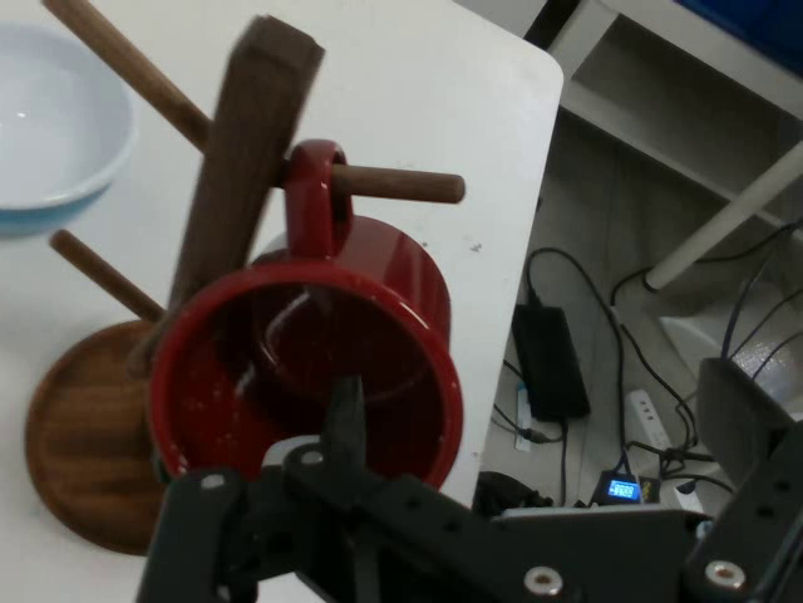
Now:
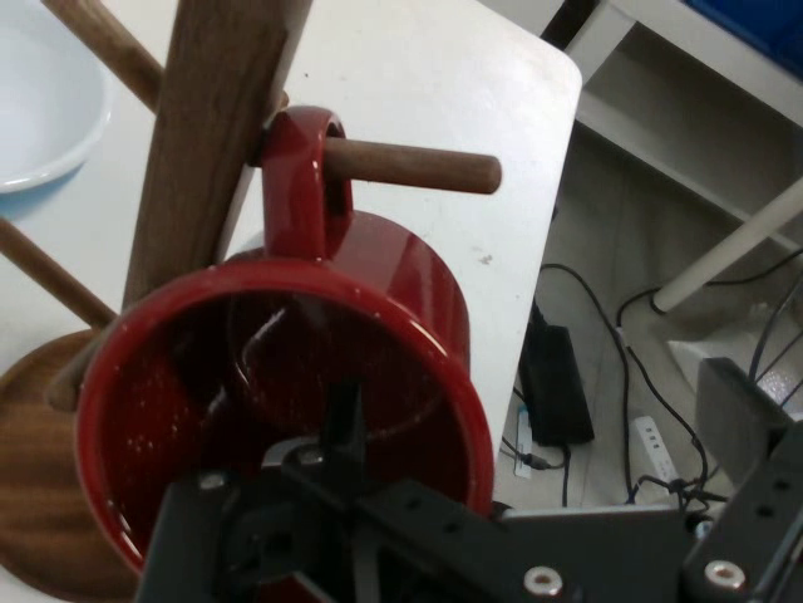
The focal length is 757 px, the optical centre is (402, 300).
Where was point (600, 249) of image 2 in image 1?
[593, 232]
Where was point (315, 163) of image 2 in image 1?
[324, 185]
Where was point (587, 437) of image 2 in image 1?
[584, 412]
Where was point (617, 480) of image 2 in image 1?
[613, 451]
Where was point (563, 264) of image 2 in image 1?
[558, 248]
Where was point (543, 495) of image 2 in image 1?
[543, 467]
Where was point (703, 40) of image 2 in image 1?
[683, 29]
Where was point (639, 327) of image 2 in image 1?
[632, 305]
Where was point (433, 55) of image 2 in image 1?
[423, 60]
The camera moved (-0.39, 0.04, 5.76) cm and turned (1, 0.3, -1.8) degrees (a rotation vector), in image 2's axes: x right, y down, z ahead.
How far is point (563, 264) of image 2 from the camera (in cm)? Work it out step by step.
Same point in image 1: (558, 248)
Lens distortion: small
With the camera's turn undone = (558, 248) rotated by (-1, -0.3, 1.8) degrees = (555, 266)
Disparity in x = 555 − 563 = -8 px, too small to triangulate
Estimated depth ≈ 143.2 cm
